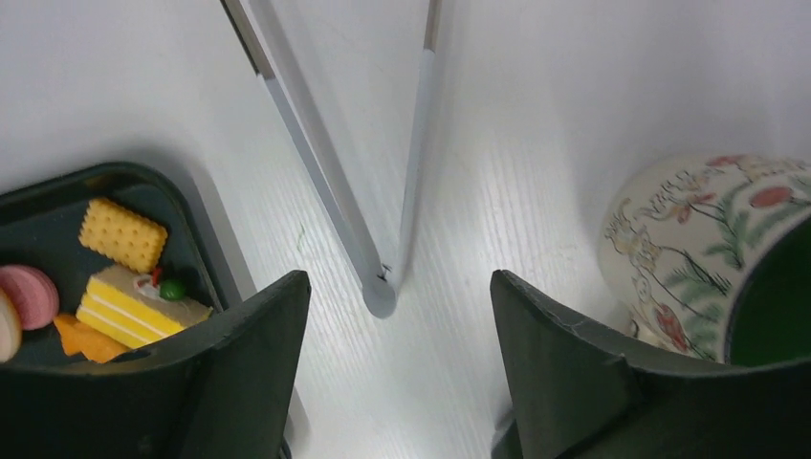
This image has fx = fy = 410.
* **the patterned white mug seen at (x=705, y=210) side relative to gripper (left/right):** right
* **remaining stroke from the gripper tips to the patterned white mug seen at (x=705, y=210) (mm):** 26
